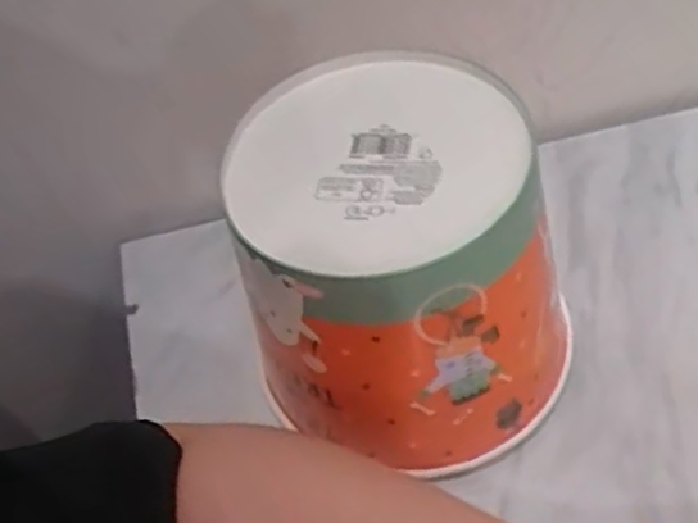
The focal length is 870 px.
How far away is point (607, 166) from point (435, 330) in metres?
0.25

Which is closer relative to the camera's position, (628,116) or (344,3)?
(344,3)

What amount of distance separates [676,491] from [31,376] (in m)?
0.44

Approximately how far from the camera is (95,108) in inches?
19.39

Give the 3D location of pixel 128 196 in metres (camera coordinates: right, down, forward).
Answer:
(-0.134, -0.039, 0.537)

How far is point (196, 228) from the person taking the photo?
544 mm

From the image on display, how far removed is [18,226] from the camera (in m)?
0.53

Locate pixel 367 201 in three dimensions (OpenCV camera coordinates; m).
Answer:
(0.008, -0.025, 0.359)

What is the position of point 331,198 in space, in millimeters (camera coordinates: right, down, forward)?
(-7, -27, 365)

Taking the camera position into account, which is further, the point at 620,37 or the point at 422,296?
the point at 620,37

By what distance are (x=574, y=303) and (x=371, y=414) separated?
147 mm

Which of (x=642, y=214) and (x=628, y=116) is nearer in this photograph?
(x=642, y=214)

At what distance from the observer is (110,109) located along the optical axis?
49.5 centimetres

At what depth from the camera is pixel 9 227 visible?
53.4cm

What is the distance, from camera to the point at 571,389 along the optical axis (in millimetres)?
437

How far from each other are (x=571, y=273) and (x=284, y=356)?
182 mm

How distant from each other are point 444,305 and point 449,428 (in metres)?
0.08

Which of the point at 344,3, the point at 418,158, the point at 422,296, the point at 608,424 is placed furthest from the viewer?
the point at 344,3

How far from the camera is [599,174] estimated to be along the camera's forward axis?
531 millimetres

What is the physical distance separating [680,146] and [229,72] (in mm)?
282

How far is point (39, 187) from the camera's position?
519mm

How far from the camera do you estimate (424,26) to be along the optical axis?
488 millimetres

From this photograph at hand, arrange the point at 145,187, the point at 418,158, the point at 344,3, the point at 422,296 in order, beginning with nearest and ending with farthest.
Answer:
the point at 422,296
the point at 418,158
the point at 344,3
the point at 145,187
